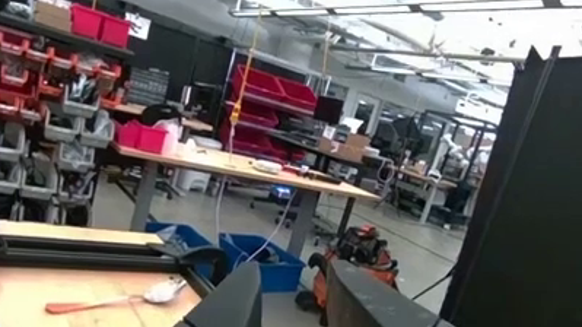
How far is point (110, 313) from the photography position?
1.881 ft

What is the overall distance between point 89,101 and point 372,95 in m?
4.038

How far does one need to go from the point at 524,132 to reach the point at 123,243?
2.057 m

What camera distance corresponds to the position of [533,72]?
7.683 ft

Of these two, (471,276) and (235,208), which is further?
(235,208)

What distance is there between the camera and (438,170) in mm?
5630

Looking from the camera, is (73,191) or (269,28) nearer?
(73,191)

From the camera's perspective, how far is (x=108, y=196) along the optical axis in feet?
11.495

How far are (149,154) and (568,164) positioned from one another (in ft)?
6.127

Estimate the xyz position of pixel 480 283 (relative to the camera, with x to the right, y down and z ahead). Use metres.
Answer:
(0.941, 0.606, 2.402)

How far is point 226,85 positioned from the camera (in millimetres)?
4526

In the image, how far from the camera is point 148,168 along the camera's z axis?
2738 millimetres

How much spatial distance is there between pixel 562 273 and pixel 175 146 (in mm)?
1973

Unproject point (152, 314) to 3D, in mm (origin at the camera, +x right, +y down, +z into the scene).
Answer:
(-186, 202, 602)

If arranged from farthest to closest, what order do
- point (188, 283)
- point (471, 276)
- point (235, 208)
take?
point (235, 208), point (471, 276), point (188, 283)

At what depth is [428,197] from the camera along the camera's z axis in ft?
18.285

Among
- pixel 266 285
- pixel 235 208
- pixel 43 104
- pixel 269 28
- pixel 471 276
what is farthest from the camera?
pixel 269 28

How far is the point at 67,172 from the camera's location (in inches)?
87.20

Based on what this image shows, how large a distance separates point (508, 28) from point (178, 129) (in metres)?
4.060

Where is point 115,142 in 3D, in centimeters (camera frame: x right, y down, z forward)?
(-88.3, -10.6, 230.2)

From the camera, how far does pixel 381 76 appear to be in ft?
18.663

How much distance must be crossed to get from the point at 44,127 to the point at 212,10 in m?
3.513
